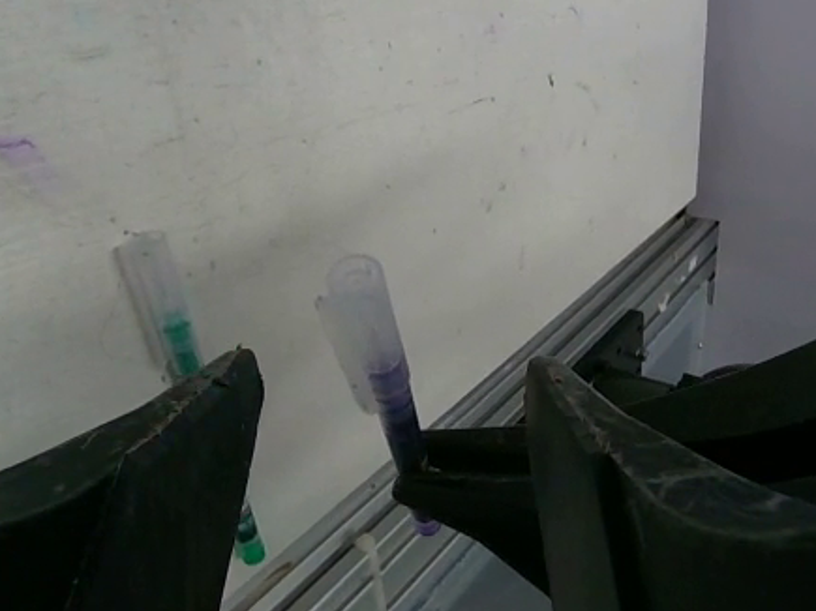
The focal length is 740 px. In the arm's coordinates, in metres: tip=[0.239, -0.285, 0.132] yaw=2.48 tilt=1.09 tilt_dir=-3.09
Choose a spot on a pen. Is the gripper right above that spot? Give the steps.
Pen: pixel (143, 257)
Going straight down, the gripper lands at: (71, 284)
Gap right in the picture ~ 0.024 m
Gap up in the picture ~ 0.003 m
Picture right, in the arm's axes = (cos(yaw), sin(yaw)) = (cos(2.48), sin(2.48)) = (-0.789, 0.614)
Picture up, in the arm's axes = (-sin(yaw), cos(yaw)) = (-0.614, -0.789)
Move = gap right * picture right + gap up * picture up = 0.024 * (-0.789, 0.614) + 0.003 * (-0.614, -0.789) = (-0.021, 0.012) m
Target = tip + move = (0.239, -0.285) + (-0.021, 0.012) = (0.218, -0.273) m
Length of the move = sqrt((-0.021)**2 + 0.012**2) = 0.024 m
Lined up (within 0.02 m)? 0.024 >= 0.02, so no
